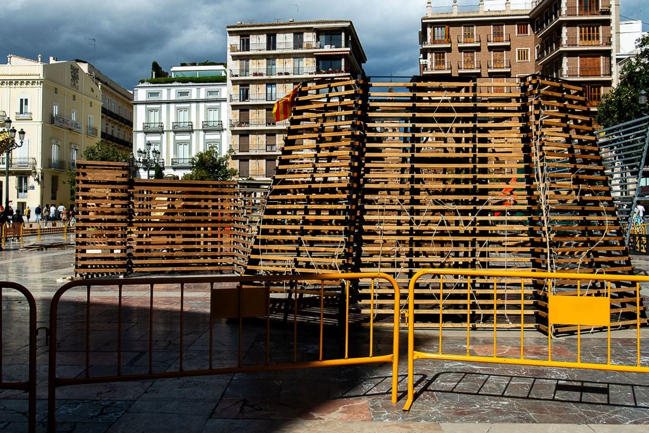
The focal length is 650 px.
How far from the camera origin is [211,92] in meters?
69.8

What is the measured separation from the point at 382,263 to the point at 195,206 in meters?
7.46

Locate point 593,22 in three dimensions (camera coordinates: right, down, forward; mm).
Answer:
(23182, -16754, 55888)

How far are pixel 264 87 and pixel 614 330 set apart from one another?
58.5 meters

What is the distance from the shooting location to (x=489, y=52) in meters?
64.5

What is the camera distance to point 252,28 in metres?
64.6

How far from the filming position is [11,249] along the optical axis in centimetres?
2419

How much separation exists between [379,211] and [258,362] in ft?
9.09

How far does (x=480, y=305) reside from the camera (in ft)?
28.5

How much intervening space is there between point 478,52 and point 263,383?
63.4 metres

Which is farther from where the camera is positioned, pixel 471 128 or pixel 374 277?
pixel 471 128

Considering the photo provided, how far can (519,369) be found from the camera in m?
6.45

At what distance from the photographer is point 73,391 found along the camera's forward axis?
5.58 meters

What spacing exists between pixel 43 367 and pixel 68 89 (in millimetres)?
57813

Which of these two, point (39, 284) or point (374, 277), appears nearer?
point (374, 277)

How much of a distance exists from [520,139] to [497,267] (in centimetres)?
257

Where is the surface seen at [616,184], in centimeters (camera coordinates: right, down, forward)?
(606, -67, 1361)

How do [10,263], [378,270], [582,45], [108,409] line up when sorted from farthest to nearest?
1. [582,45]
2. [10,263]
3. [378,270]
4. [108,409]

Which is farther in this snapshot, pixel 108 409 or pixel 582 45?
pixel 582 45

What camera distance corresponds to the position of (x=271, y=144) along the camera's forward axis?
63.8 m

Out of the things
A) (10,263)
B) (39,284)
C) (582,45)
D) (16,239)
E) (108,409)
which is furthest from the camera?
(582,45)

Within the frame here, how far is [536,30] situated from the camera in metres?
63.3

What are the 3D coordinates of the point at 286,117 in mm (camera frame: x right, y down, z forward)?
(-871, -2286, 14887)
